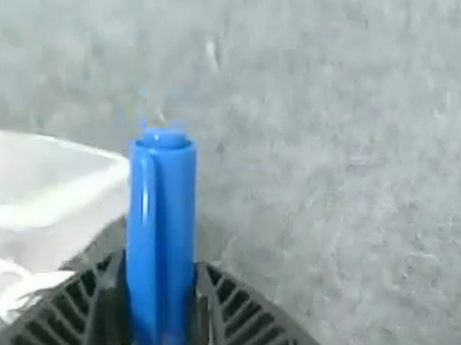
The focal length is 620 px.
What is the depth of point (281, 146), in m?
0.337
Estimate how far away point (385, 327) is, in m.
0.278
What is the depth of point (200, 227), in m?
0.312
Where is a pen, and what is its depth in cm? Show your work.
Pixel: (161, 226)
Edges: (132, 316), (190, 317)
Size in pixels = √((190 − 132)² + (317 − 316)²) = 58 px
True size ≈ 1.1 cm
Depth = focal length × true size ÷ size in pixels = 620 × 1.1 ÷ 58 = 11.8 cm
